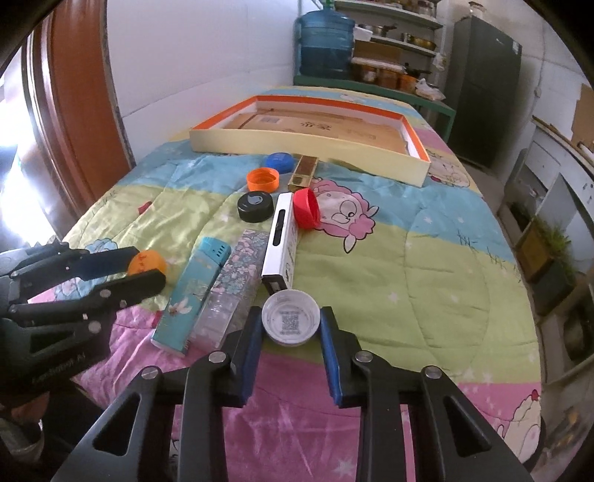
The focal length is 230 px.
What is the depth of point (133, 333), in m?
0.116
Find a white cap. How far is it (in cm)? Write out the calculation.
Pixel: (290, 316)
Endpoints: (277, 291), (305, 343)
Apparent span = √((305 − 277)² + (343 − 291)²) = 59 px
Real span ≈ 3.1 cm
Depth = focal length × real span / apparent span = 230 × 3.1 / 59 = 12.1 cm
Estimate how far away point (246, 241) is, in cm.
14.2
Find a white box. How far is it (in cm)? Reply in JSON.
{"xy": [281, 241], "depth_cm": 13.5}
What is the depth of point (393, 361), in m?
0.110
